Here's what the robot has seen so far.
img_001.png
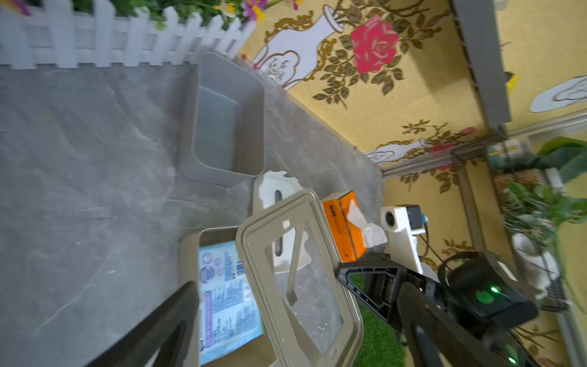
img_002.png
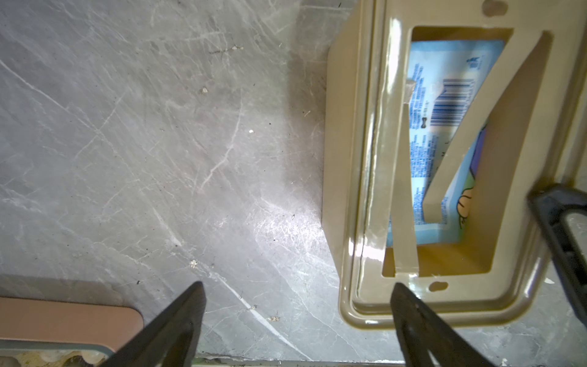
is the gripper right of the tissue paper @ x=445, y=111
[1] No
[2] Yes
[1]
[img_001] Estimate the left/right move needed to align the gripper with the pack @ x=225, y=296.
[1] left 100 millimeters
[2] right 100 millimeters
[1]
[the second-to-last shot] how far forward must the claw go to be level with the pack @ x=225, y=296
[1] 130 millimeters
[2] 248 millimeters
[1]
